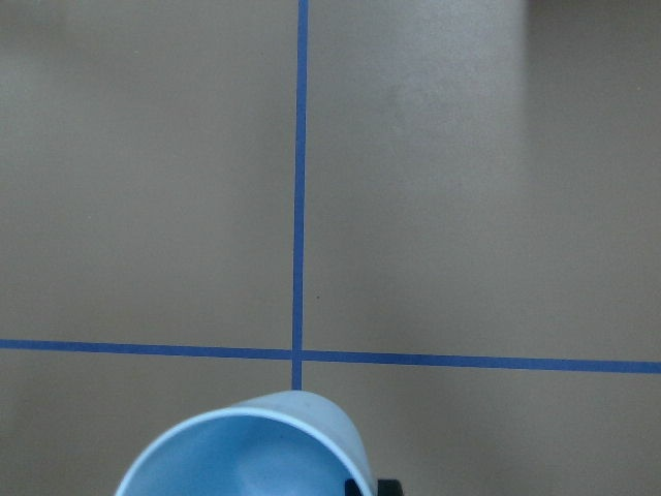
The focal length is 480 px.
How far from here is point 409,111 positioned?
460 millimetres

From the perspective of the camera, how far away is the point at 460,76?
453 millimetres

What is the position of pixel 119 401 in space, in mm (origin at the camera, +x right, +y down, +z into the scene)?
(-222, 163, 501)

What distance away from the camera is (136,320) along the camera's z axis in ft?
1.642

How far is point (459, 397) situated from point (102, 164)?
17.18 inches

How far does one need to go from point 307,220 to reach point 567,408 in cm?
29.4

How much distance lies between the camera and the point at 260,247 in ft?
1.575

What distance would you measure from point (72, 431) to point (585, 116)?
1.978 feet

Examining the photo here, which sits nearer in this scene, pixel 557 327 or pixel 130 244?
pixel 557 327

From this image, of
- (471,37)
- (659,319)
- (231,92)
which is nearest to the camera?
(659,319)

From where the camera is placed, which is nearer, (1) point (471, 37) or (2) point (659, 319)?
(2) point (659, 319)

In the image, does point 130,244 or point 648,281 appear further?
point 130,244

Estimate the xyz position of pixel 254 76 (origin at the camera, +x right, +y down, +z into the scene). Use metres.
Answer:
(-0.078, -0.173, 0.488)

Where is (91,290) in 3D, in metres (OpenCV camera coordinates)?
(-0.257, 0.048, 0.511)

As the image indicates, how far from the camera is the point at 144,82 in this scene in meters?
0.509

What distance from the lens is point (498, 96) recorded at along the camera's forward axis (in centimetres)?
44.6

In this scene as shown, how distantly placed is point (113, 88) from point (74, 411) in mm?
350

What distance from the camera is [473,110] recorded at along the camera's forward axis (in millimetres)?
450

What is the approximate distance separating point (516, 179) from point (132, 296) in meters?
0.403

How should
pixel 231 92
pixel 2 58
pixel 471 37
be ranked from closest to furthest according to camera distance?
1. pixel 471 37
2. pixel 231 92
3. pixel 2 58

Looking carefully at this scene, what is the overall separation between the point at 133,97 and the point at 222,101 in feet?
0.332

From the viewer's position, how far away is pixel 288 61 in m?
0.482

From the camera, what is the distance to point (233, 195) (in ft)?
1.597
